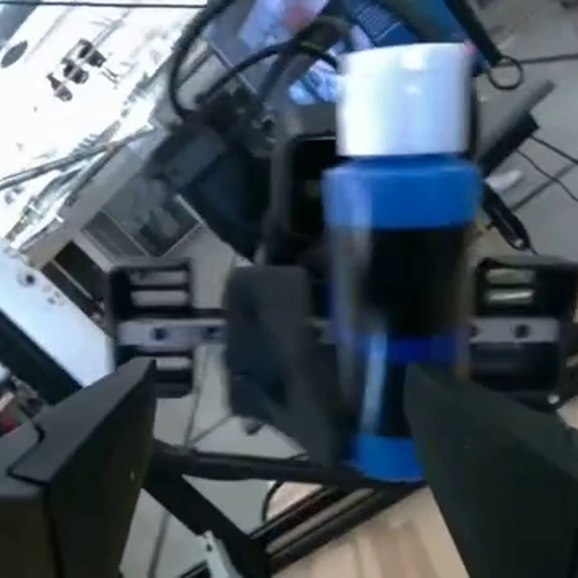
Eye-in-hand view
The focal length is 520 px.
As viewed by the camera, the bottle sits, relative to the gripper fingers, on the right.
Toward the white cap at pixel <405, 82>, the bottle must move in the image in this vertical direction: up.
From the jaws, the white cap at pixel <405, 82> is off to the right as seen in the photo.
